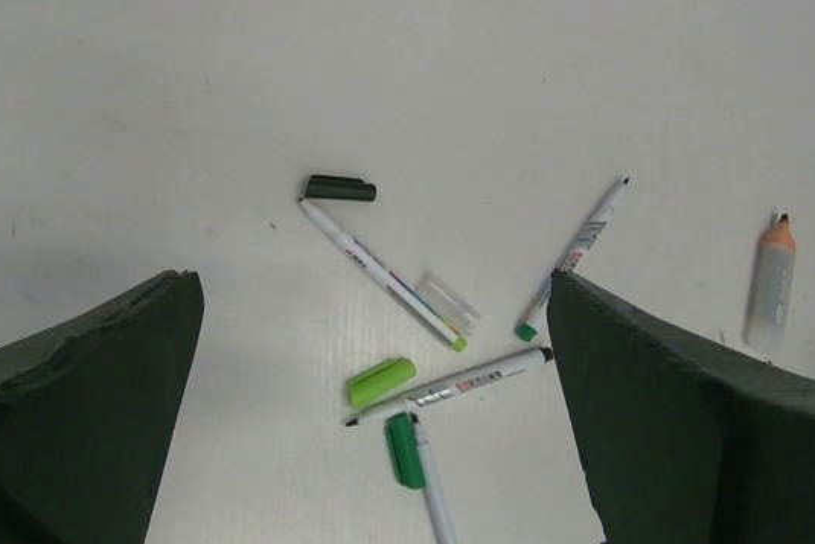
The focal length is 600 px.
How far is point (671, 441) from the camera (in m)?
0.086
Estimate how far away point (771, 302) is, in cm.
41.5
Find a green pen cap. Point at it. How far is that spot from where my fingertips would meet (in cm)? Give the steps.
Where the fingertips would meet: at (371, 284), depth ≈ 14.9 cm
Green pen cap: at (405, 457), depth ≈ 33.4 cm
Ahead = object depth − fingertip depth = 33.4 − 14.9 = 18.5 cm
Right of the fingertips ≈ 2.0 cm
Down from the fingertips ≈ 12.0 cm
Straight-line distance = √(ahead² + right² + down²) = √(18.5² + 2.0² + 12.0²) = 22.1 cm
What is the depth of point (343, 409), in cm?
33.7
